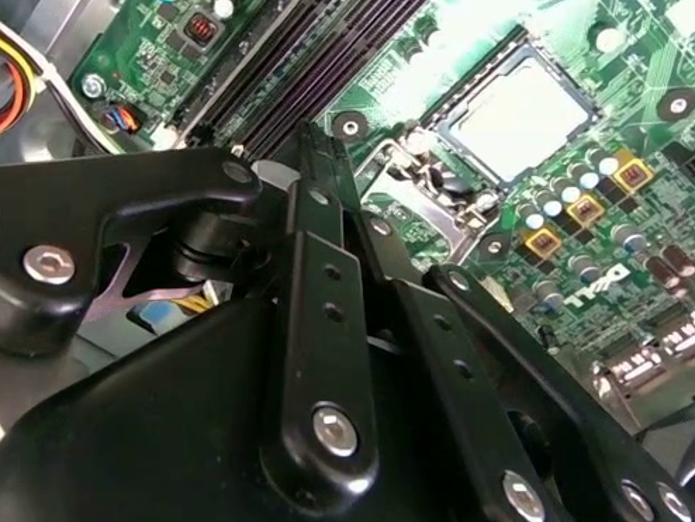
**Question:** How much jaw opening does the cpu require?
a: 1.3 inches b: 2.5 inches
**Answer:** a

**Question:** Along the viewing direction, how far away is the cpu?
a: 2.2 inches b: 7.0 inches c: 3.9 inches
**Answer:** b

